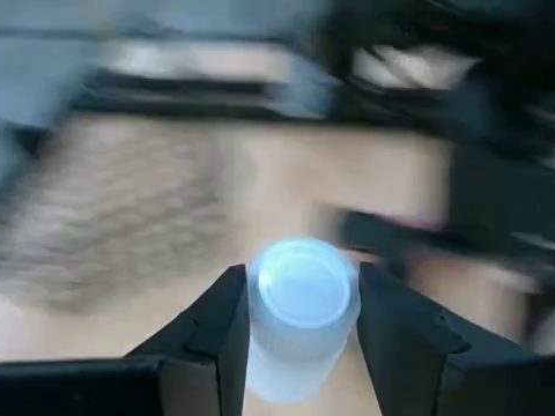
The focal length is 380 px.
| distance from camera to the small white bottle located at column 297, row 303 | 10.1cm |
| additional distance point column 142, row 260 beyond the round cap located at column 301, row 277 | 25.5cm |
| point column 132, row 169 z-depth | 43.5cm |
| point column 10, row 346 vs point column 187, row 335 farther | point column 10, row 346 |
